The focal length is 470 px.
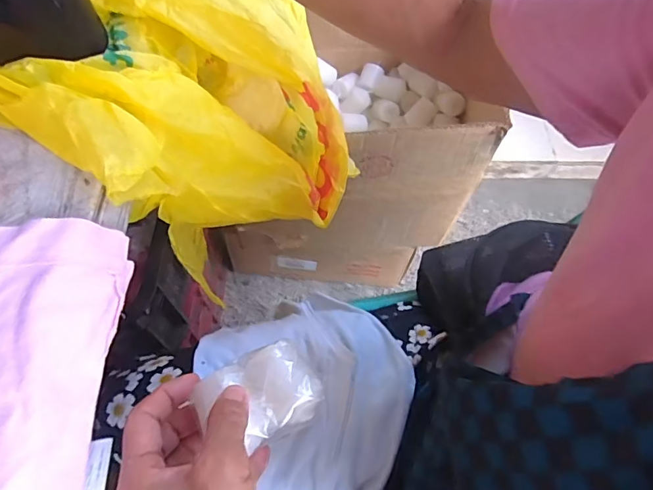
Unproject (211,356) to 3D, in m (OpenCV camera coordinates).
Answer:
(-0.096, 0.090, 0.397)

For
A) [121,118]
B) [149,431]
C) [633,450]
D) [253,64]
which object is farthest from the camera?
[253,64]

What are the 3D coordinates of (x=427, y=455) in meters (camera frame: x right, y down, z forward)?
(0.070, 0.146, 0.354)

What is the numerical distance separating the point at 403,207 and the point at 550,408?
49.0cm

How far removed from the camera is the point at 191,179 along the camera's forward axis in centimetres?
35.2

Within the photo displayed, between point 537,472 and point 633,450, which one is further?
point 537,472

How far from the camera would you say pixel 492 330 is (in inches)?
12.90

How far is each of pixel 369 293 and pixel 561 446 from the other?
2.789 feet

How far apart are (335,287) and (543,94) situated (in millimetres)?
819

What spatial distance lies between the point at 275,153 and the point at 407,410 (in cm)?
23.4

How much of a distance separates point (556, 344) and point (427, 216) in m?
0.498

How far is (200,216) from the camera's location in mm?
395

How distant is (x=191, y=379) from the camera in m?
0.296

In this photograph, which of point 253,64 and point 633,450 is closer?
point 633,450

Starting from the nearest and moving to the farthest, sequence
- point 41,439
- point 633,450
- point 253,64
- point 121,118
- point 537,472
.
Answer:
point 633,450, point 537,472, point 41,439, point 121,118, point 253,64

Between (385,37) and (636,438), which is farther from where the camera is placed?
(385,37)

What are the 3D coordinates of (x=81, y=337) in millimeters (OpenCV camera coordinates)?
(-135, 50, 261)

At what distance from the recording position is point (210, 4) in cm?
34.7

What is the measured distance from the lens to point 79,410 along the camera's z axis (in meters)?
0.256

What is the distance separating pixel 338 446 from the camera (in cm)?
38.4

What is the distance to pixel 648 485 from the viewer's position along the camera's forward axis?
182 mm

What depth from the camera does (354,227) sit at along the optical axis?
2.471 ft

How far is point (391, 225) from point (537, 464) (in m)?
0.554
